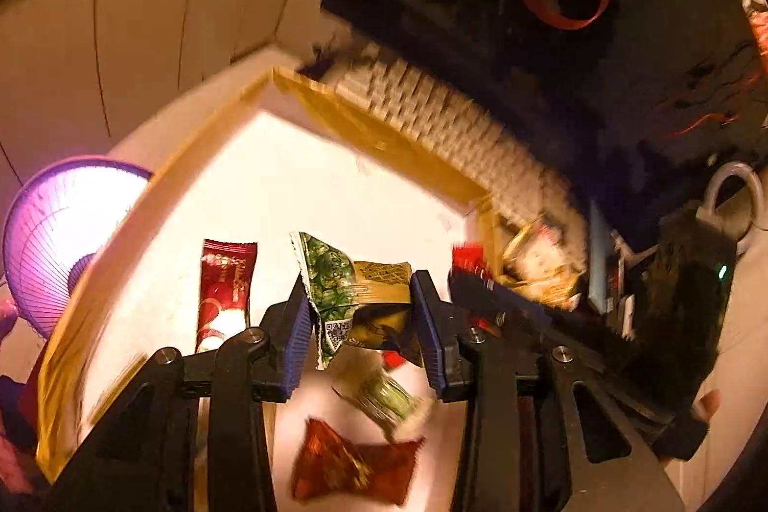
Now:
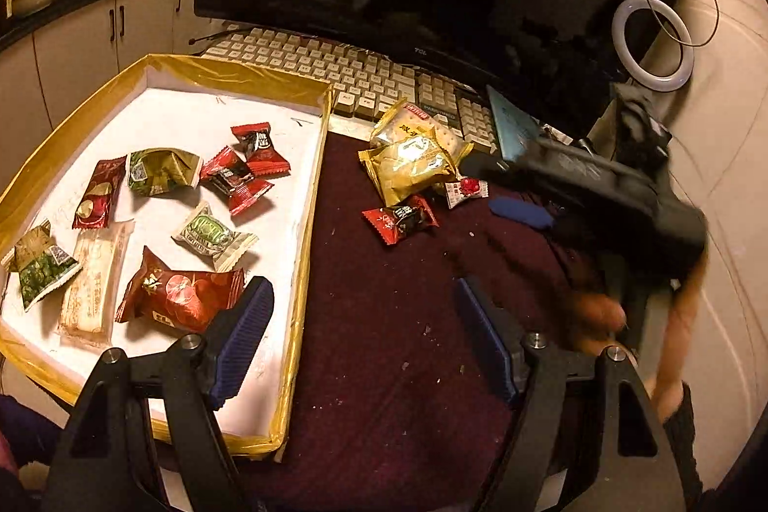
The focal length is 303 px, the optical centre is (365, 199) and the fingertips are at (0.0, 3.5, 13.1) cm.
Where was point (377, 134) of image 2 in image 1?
[512, 254]
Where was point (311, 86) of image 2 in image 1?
[470, 187]
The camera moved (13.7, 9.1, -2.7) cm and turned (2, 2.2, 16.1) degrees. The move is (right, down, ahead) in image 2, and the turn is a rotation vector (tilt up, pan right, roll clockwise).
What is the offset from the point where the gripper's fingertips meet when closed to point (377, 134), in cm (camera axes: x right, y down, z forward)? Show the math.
Same point in image 1: (512, 254)
Lens distortion: too large to triangulate
Estimated depth: about 30.5 cm
Right of the camera: about 1.2 cm
Down from the camera: about -6.7 cm
From the fingertips = (right, down, depth) - fingertips = (1.2, -6.7, 30.5) - (0.0, 3.5, 13.1) = (1.2, -10.2, 17.4) cm
Is that point where the fingertips would close? no
